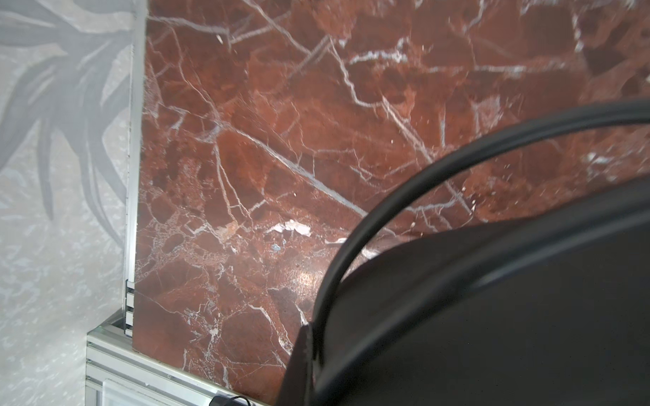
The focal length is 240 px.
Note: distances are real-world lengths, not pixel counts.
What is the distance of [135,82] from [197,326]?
337mm

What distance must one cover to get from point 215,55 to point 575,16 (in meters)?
0.344

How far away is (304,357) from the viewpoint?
7.2 cm

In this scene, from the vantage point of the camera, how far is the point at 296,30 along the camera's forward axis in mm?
250

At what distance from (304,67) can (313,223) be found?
158 mm

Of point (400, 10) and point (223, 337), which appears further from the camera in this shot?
point (223, 337)

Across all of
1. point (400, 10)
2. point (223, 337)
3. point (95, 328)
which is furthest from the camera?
point (95, 328)

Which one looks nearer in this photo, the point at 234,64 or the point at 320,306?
the point at 320,306

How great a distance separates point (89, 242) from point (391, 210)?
453 mm

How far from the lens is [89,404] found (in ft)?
1.256

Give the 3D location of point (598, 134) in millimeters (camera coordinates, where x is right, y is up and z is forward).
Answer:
(242, 56, 216)

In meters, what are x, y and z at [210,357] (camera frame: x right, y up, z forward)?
(-0.160, -0.202, 0.327)

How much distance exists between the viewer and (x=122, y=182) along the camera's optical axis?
365mm

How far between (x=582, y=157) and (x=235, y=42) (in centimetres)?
36.0

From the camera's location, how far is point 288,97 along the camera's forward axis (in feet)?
0.855

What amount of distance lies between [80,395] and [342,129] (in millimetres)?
565

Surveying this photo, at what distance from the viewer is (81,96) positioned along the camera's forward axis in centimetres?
29.6

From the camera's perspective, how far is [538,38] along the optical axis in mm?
214

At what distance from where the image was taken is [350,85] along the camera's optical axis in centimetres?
24.8

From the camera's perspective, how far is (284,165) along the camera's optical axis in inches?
10.69

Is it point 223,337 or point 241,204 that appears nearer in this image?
point 241,204

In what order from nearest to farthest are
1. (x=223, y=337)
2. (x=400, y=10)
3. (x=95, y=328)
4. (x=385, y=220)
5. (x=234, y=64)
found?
(x=385, y=220)
(x=400, y=10)
(x=234, y=64)
(x=223, y=337)
(x=95, y=328)

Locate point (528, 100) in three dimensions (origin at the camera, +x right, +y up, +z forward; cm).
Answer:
(18.6, 8.8, 22.2)
